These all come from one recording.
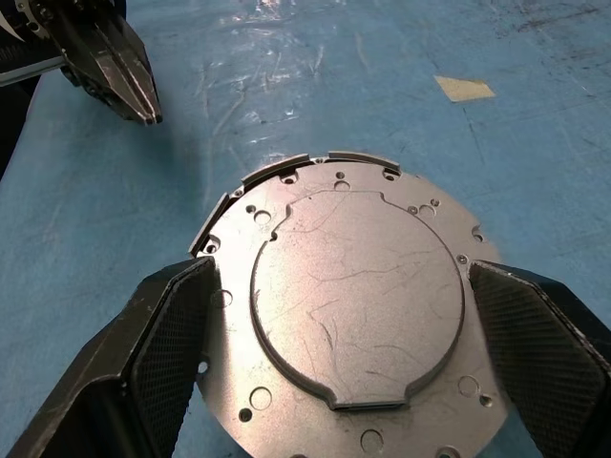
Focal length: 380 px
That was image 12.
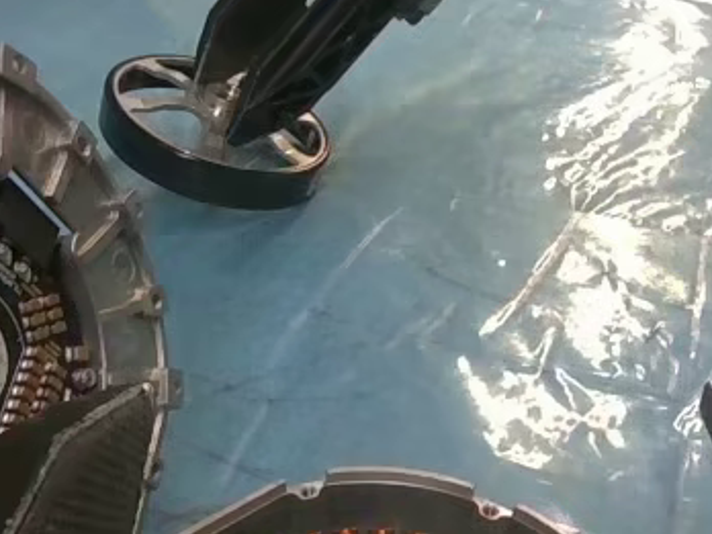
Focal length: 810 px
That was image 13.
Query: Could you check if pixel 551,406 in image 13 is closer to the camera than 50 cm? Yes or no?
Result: Yes.
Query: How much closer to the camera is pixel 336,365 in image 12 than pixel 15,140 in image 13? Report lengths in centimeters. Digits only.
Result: 4.3
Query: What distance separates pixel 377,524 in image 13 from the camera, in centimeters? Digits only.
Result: 14.6
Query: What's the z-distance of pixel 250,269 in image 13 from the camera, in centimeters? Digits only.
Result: 25.8
